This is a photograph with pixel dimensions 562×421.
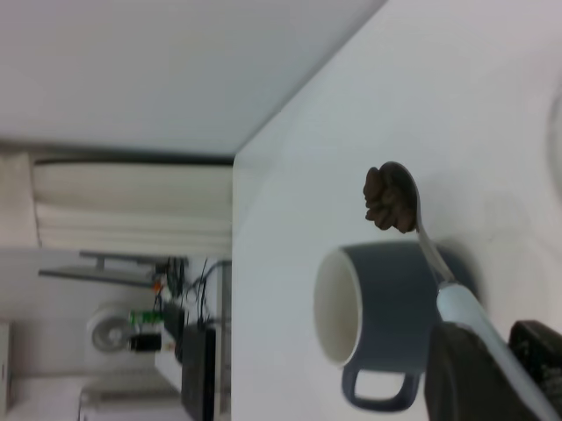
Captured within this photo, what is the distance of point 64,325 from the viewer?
8.650 feet

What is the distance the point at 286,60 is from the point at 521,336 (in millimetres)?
533

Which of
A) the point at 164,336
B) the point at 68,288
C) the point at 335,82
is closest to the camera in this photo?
the point at 335,82

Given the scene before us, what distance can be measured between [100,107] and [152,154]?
21.2cm

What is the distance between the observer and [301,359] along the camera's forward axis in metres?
0.628

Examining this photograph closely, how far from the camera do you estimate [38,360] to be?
260.7 centimetres

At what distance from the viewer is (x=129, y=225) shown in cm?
92.8

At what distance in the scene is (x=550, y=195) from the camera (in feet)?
0.975

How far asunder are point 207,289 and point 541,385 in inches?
54.78

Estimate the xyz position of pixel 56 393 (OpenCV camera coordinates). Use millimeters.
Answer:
(-1071, 870, 2629)

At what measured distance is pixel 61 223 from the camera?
91.3 cm

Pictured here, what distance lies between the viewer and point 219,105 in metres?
0.742

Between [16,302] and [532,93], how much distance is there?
269.4 centimetres

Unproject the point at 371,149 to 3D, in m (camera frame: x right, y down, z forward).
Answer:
(0.087, -0.060, 0.488)

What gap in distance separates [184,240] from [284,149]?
1.103 feet

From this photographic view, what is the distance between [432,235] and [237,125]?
1.564 ft

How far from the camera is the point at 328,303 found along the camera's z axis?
1.252 ft

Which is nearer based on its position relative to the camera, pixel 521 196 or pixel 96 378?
pixel 521 196

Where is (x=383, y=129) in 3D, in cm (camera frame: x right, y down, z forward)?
(9.4, -7.6, 47.0)

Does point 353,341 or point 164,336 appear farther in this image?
point 164,336

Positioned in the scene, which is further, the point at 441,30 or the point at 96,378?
the point at 96,378

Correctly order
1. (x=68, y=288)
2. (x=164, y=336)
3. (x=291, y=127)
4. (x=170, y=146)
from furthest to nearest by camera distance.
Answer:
(x=68, y=288) → (x=164, y=336) → (x=170, y=146) → (x=291, y=127)

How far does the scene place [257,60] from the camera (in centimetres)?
61.3
